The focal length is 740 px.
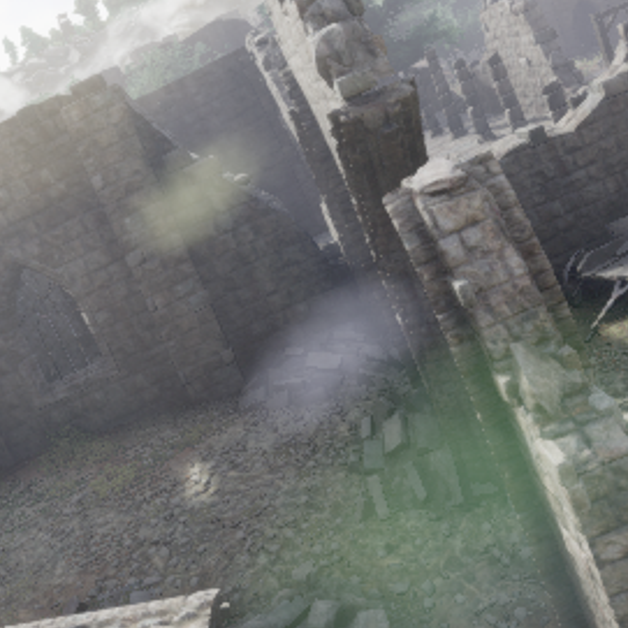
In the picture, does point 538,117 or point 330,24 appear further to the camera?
point 538,117

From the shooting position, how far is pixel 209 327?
16.3 metres

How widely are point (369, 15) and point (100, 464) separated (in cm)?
3676

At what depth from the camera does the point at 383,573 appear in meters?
9.93

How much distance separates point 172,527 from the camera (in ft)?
39.3

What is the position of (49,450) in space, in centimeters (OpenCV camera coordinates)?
(-598, 301, 1644)

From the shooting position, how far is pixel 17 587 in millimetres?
11766

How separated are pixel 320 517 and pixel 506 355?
5.91 m

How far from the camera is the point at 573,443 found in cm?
558

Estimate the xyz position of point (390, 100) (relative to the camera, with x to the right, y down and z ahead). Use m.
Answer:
(0.77, -2.26, 7.71)

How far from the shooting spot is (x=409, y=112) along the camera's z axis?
7.92 metres

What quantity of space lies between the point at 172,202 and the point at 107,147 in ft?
5.91

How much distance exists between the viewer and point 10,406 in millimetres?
16585

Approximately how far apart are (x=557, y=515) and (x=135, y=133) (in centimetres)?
1160

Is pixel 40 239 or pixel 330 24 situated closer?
pixel 330 24

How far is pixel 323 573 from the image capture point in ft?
33.5

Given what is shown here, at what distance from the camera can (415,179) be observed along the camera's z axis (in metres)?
6.56

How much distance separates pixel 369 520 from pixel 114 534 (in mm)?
4452

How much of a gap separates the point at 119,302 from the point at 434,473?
8.35m

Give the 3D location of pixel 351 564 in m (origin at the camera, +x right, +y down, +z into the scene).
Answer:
(0.44, 3.29, 10.23)

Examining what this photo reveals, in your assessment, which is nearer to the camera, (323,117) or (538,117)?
(323,117)

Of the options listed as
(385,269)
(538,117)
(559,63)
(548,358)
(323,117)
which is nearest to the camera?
(548,358)

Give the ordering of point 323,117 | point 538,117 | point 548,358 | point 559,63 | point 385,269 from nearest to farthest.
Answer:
point 548,358 < point 385,269 < point 323,117 < point 559,63 < point 538,117
